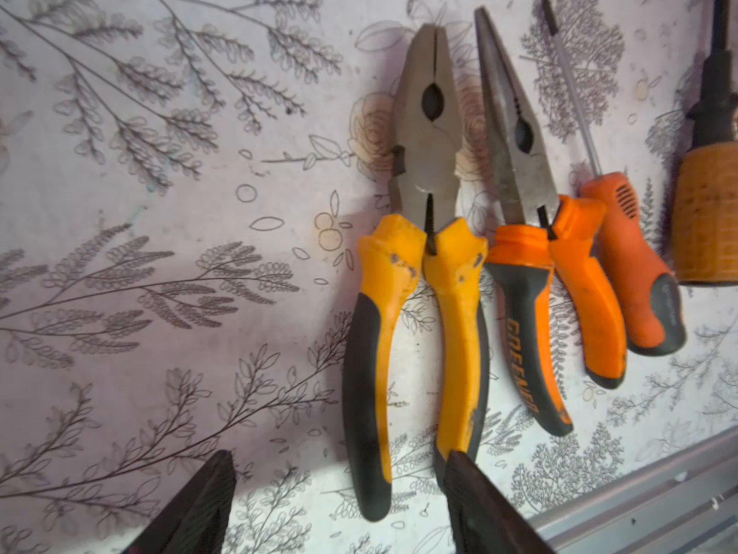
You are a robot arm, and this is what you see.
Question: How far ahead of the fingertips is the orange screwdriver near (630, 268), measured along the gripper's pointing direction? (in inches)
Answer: 2.9

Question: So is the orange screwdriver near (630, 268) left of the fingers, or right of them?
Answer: right

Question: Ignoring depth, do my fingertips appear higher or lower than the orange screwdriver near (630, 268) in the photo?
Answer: lower

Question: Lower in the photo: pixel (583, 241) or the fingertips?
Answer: the fingertips

